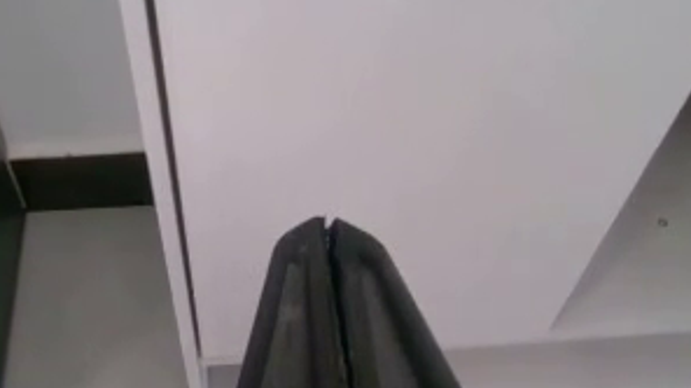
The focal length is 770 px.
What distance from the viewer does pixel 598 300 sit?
63.3 cm

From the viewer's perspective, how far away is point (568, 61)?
1.288ft

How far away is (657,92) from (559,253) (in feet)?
0.46

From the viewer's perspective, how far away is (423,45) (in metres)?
0.37

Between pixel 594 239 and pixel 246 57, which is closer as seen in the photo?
pixel 246 57

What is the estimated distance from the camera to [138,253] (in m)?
0.81

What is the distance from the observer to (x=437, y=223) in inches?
18.79

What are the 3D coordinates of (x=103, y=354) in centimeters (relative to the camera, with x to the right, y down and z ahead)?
(-23.8, 15.7, 72.2)

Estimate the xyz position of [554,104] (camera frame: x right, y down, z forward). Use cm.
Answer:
(10.6, -4.5, 41.4)

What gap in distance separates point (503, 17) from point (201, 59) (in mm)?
138

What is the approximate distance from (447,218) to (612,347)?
1.173 ft

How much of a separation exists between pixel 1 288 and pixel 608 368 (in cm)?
58.8

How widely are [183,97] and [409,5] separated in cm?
11.3

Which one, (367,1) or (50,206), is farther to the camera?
(50,206)

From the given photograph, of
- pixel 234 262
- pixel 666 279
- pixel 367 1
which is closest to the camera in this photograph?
pixel 367 1

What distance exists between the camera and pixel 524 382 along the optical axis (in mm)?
720

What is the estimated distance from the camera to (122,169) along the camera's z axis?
805 millimetres

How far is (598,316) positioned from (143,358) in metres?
0.41

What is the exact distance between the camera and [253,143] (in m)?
0.40

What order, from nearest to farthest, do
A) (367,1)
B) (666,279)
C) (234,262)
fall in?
(367,1), (234,262), (666,279)

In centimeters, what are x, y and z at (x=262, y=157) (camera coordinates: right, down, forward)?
(-4.5, -1.9, 41.1)

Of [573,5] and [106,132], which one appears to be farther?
[106,132]

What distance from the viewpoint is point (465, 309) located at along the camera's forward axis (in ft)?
1.84
